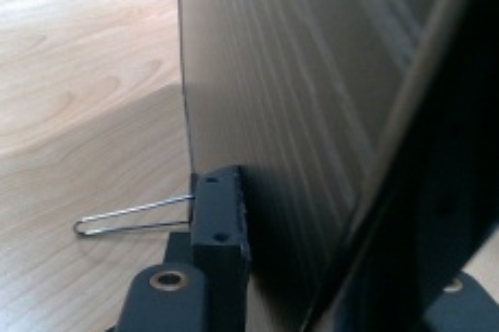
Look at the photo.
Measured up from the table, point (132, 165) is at 0.0 cm.
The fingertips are 15.5 cm off the table.
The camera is 23.4 cm above the table.
